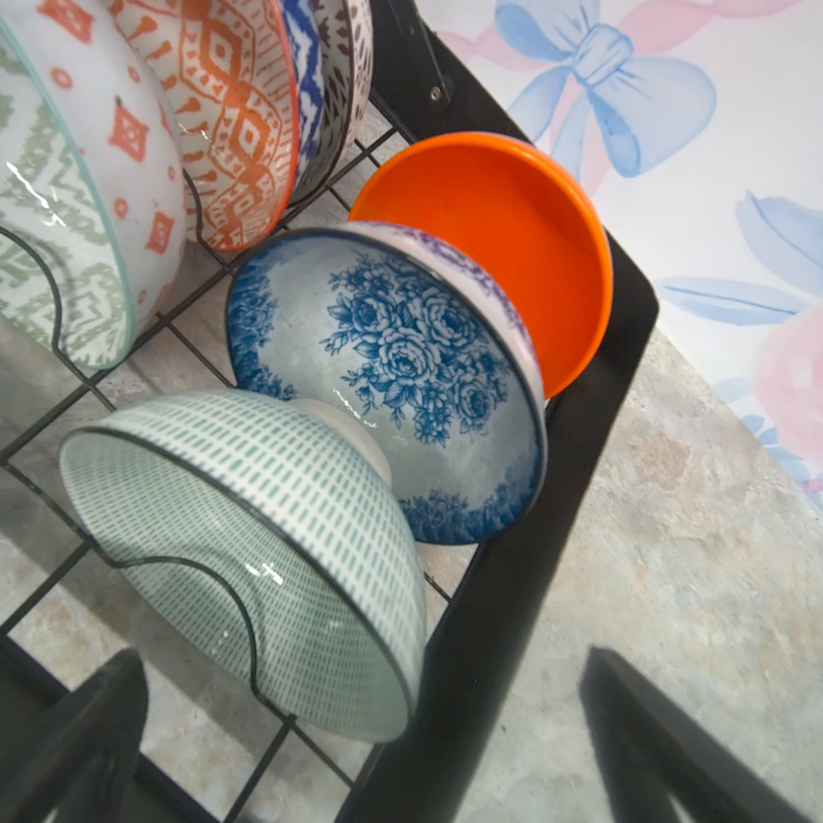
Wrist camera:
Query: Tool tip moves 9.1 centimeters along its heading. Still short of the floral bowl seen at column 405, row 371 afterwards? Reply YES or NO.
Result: YES
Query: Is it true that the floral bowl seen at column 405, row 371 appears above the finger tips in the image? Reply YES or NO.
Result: YES
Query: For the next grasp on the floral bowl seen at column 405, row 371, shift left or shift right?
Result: right
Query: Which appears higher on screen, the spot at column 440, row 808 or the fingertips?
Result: the fingertips
